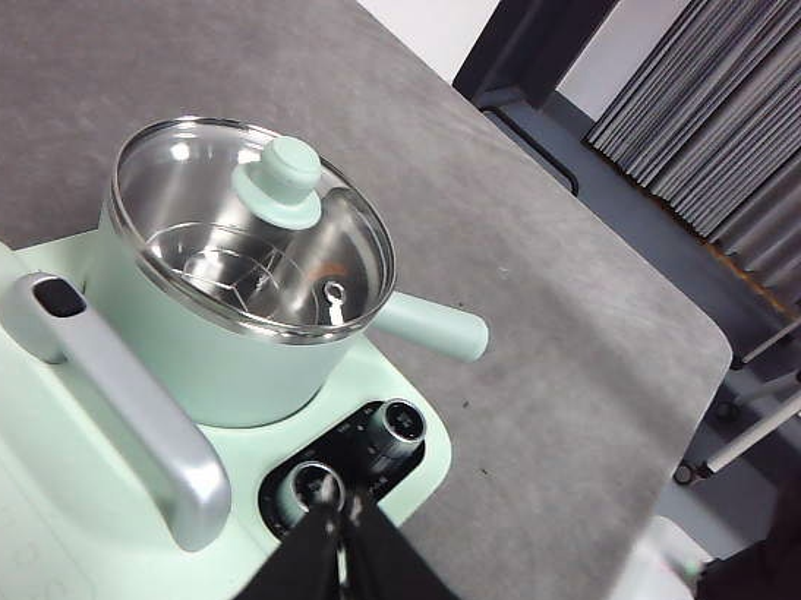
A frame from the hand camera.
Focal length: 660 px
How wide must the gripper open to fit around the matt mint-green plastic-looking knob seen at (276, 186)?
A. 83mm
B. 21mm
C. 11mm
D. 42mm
D
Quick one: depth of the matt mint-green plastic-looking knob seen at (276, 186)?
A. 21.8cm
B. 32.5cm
B
